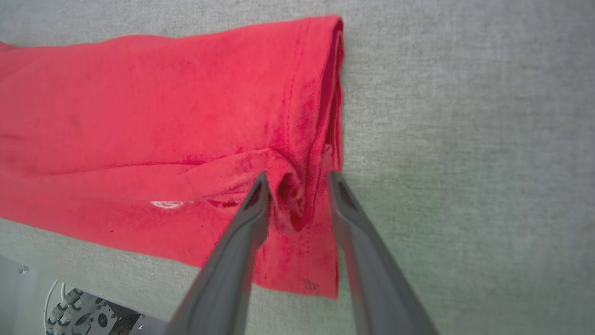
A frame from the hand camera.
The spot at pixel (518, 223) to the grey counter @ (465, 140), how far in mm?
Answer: Around 43 millimeters
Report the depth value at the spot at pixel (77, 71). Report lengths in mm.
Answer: Around 151 millimeters
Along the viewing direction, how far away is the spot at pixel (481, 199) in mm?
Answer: Around 99 millimeters
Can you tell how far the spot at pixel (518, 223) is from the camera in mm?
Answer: Around 95 millimeters
